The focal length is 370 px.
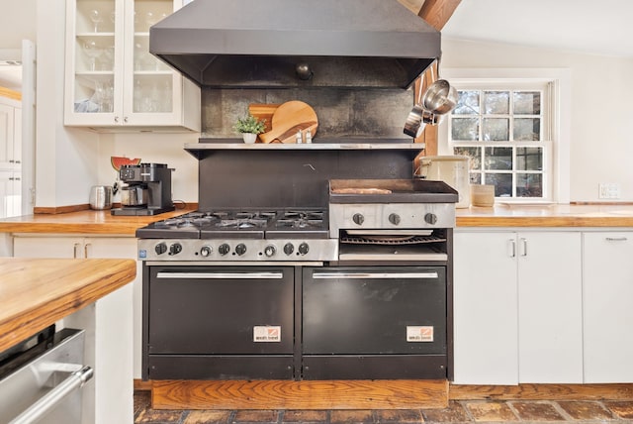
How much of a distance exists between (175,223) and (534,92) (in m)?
2.71

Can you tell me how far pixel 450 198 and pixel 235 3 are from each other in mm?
1497

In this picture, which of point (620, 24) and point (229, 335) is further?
point (620, 24)

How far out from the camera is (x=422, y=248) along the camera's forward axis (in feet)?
6.21

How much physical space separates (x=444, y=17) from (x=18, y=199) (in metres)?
5.68

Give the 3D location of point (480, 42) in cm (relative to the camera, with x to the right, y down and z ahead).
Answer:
(119, -124, 271)

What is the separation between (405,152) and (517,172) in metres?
1.01

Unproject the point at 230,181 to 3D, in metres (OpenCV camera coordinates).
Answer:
(-0.57, -0.20, 2.47)

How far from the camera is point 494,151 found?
111 inches

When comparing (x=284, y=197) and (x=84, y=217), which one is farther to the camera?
(x=284, y=197)

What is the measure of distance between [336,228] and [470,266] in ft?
2.31

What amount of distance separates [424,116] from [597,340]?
149 centimetres

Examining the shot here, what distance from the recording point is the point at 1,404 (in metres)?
0.51

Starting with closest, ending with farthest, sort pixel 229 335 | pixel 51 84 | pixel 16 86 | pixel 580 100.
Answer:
pixel 229 335 → pixel 51 84 → pixel 580 100 → pixel 16 86

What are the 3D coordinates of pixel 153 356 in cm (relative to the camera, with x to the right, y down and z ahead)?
(-77, 68, 175)

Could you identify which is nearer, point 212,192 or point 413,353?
point 413,353

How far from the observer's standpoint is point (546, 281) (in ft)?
6.10

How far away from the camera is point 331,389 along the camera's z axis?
1872 millimetres

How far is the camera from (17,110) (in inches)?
197

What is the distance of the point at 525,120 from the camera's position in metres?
2.82

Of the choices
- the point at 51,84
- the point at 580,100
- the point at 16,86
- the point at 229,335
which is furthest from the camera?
the point at 16,86

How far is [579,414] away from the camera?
5.99ft

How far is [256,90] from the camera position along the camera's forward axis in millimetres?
2475
